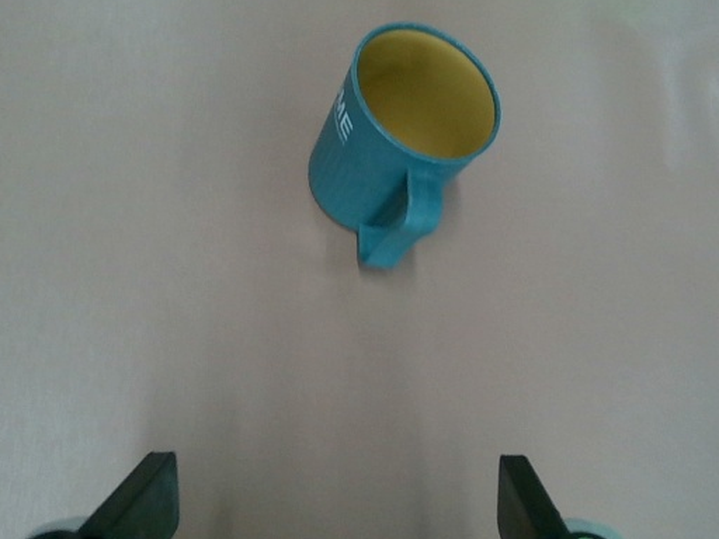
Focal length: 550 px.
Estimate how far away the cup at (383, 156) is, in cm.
29.5
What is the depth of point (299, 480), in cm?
26.4
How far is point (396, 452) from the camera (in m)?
0.286
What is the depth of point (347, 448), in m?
0.278
